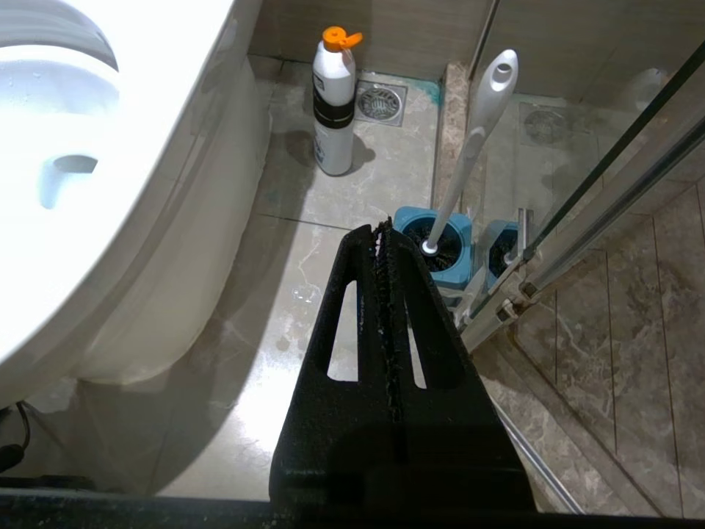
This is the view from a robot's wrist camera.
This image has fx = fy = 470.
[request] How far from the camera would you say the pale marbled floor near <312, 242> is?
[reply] 31.5 inches
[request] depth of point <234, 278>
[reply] 30.2 inches
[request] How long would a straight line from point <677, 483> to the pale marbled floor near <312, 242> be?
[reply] 24.0 inches
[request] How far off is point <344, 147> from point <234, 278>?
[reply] 11.1 inches
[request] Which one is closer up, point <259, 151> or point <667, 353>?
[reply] point <667, 353>
